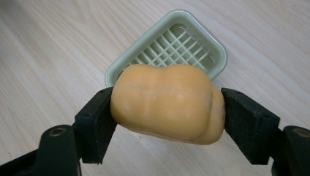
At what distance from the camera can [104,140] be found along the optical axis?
75 millimetres

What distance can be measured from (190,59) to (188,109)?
0.406ft

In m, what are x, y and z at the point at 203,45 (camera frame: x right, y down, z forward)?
(0.053, -0.047, 0.176)

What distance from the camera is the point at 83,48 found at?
0.732 ft

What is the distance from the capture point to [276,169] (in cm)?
6.5

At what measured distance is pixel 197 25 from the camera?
16.8 centimetres

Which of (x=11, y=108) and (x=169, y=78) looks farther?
(x=11, y=108)

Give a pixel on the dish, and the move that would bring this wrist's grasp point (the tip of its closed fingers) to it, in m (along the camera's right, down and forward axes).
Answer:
(197, 35), offset (0.038, -0.064, 0.061)

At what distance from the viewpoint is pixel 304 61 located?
0.569 feet

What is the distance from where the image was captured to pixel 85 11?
0.746 feet

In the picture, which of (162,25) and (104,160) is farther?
(104,160)

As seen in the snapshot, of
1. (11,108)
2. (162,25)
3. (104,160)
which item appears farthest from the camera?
(11,108)

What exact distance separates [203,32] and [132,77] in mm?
119

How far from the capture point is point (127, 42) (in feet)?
0.69

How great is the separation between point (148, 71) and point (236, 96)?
0.05m

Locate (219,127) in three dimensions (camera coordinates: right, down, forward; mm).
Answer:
(33, 20, 81)

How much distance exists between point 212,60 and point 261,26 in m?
0.07

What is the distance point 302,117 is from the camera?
0.559 feet
